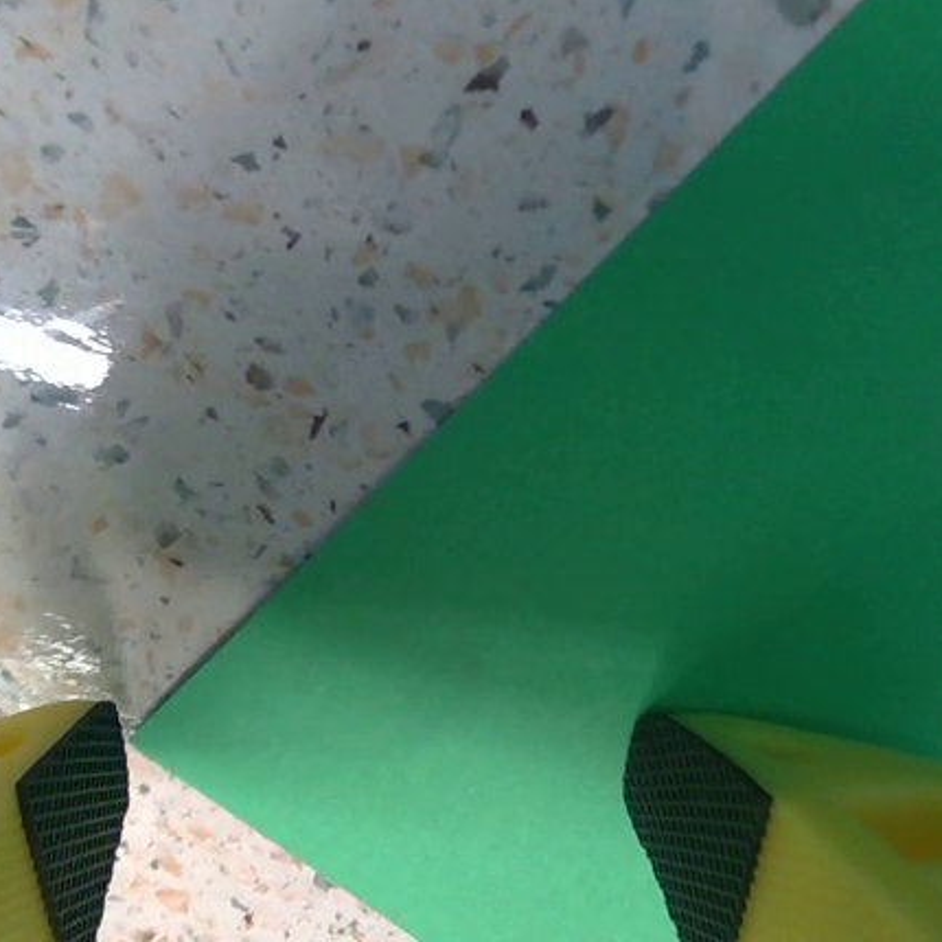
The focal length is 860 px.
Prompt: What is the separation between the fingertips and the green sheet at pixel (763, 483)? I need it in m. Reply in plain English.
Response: The green sheet sits 0.047 meters from the gripper's fingertips.

